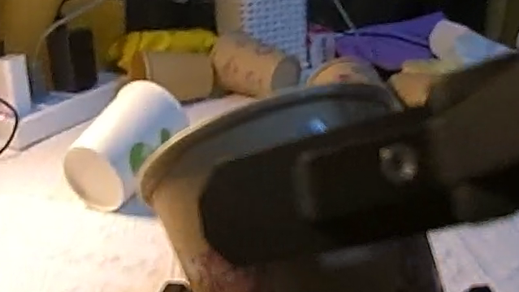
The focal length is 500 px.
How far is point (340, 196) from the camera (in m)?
0.07
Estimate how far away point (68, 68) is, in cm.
48.8
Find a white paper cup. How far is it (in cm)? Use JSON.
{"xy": [104, 163], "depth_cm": 30.2}
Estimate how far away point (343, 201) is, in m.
0.07
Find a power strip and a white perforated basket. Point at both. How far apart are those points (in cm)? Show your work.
Power strip: pixel (58, 111), depth ≈ 46.5 cm
White perforated basket: pixel (275, 16), depth ≈ 61.5 cm
Offset in the image plane ≈ 25.3 cm
Depth offset = 61.5 − 46.5 = 15.0 cm
Distance = √(offset in the image plane² + depth offset²) = √(25.3² + 15.0²) = 29.4 cm
